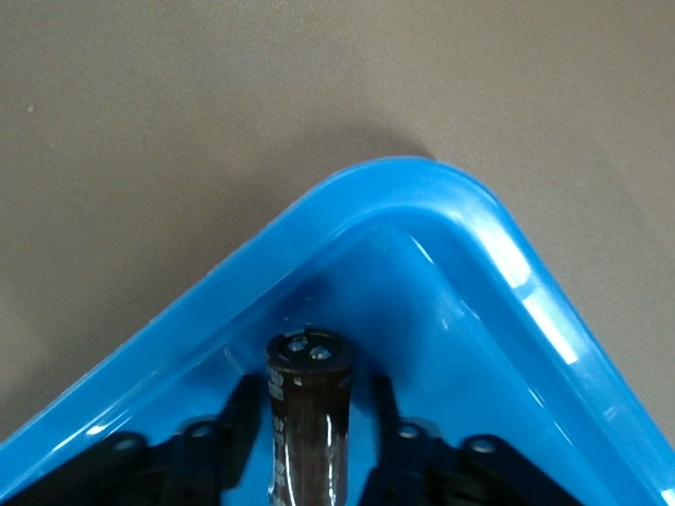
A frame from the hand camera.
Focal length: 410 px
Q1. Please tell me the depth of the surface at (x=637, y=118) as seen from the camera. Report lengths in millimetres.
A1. 129mm

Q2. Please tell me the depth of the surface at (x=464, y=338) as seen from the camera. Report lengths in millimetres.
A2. 148mm

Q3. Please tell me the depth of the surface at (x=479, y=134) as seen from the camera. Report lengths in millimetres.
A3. 132mm

